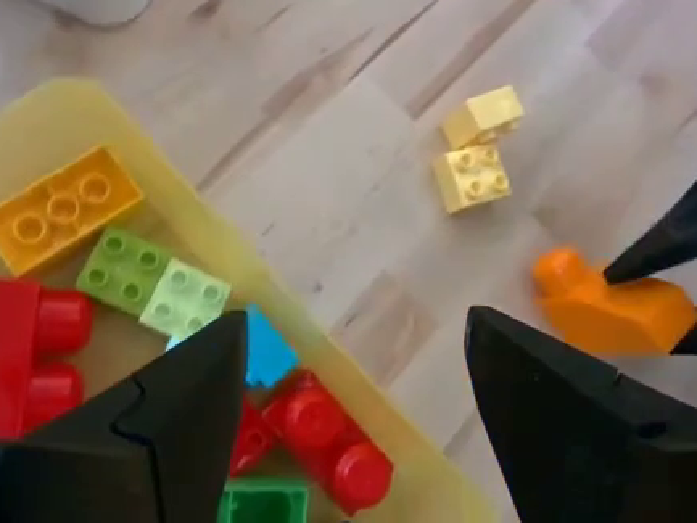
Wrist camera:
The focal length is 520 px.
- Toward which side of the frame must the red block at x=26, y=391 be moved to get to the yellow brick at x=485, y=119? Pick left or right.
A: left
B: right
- B
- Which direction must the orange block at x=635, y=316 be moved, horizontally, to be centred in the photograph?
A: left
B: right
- A
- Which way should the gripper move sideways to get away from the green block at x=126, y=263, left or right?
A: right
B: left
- A
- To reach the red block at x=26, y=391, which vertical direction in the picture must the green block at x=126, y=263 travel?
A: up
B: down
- B
